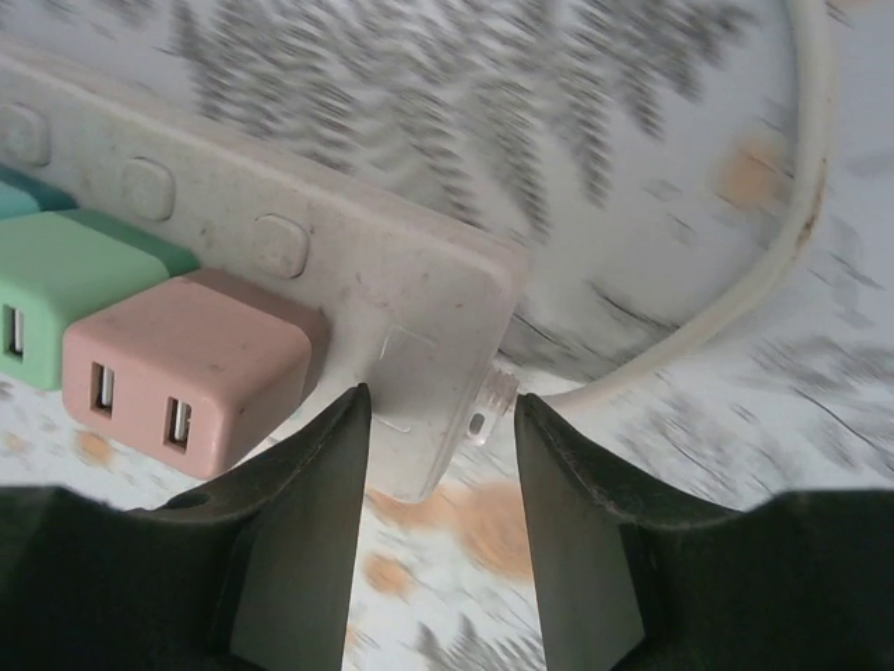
Q: From where this photo was taken, how far away is the socket at 351,239? (Use 'NOT_FOUND' if it's out of view.)
A: 13.3 cm
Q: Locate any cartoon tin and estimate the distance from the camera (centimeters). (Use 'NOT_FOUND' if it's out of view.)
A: NOT_FOUND
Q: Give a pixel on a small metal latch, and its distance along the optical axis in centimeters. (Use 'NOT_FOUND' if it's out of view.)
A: NOT_FOUND
